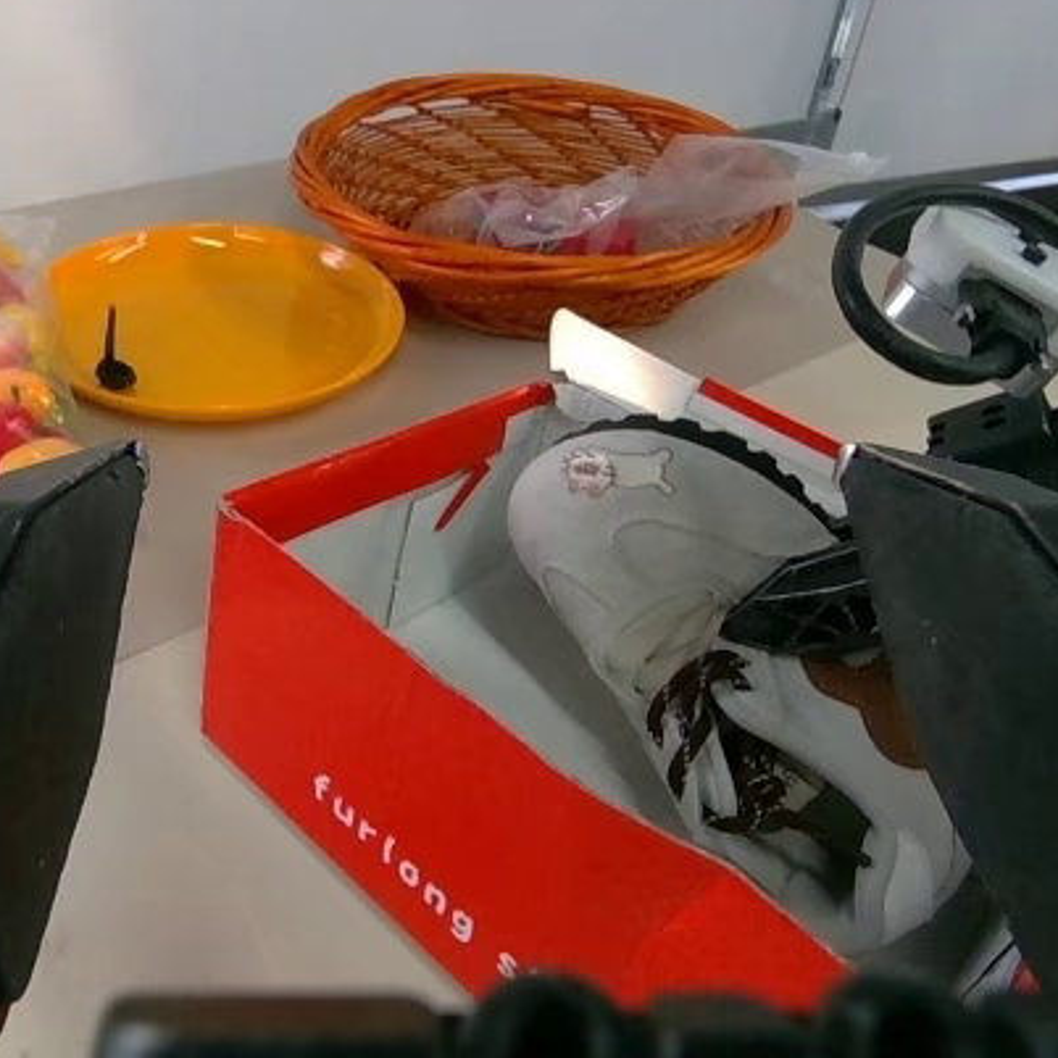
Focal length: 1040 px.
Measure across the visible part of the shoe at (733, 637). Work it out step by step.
True size ≈ 13.7 cm
Edges: (606, 428), (910, 927)
Apparent size = √((910 - 606)² + (927 - 428)²) = 584 px
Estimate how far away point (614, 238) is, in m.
0.483
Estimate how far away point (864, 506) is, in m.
0.098
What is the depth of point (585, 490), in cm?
28.1
